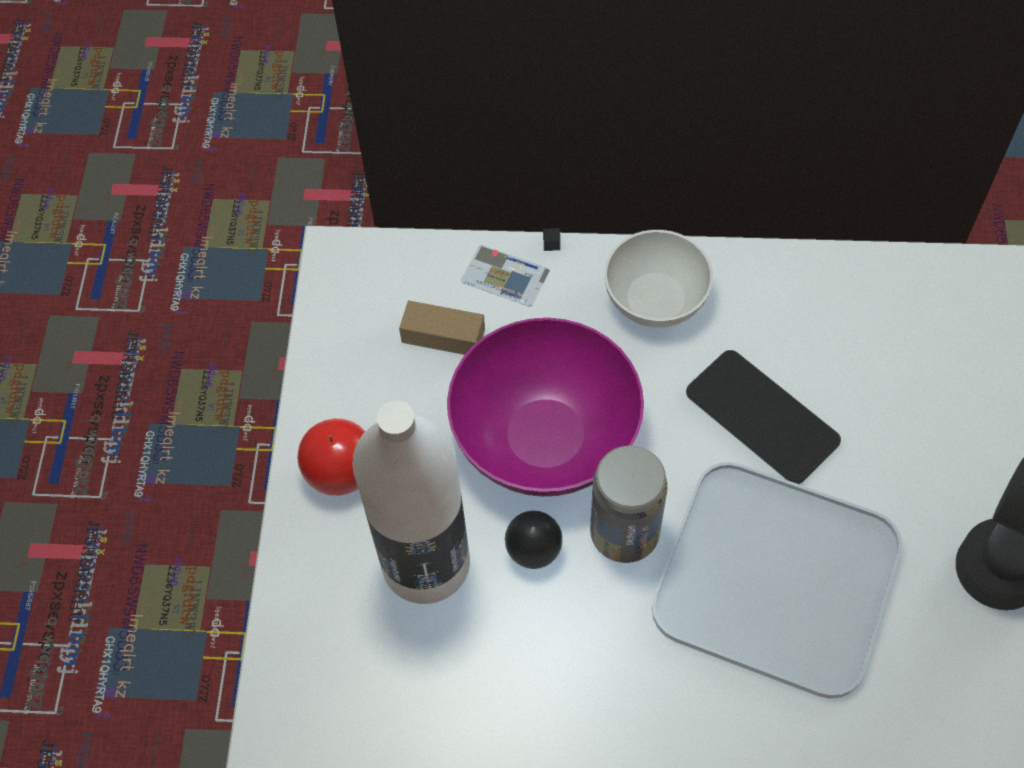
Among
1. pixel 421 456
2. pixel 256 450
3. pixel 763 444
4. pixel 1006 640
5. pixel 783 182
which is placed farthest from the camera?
pixel 256 450

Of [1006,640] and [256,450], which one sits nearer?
[1006,640]

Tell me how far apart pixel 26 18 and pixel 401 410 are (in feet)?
6.301

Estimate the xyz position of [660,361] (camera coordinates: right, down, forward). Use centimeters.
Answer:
(15.8, -2.4, 151.8)

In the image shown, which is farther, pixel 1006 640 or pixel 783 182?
pixel 783 182

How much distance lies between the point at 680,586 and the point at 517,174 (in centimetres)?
87.1

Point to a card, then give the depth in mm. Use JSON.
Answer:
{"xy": [505, 275], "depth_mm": 1574}

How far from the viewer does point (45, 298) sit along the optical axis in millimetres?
2410

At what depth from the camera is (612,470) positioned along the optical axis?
4.301ft

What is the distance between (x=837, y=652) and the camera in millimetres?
1356

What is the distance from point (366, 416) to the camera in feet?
4.905

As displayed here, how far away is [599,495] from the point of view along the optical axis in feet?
4.322

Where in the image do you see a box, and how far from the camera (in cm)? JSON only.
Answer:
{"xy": [441, 327], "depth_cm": 150.8}

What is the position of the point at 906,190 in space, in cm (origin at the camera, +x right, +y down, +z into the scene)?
(57.3, -28.1, 207.1)

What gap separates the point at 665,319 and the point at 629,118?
0.561 m

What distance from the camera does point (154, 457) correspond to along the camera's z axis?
2.260 metres

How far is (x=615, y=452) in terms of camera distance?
4.330ft

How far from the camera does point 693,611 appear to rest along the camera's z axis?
4.526ft

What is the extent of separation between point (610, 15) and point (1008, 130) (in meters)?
0.585
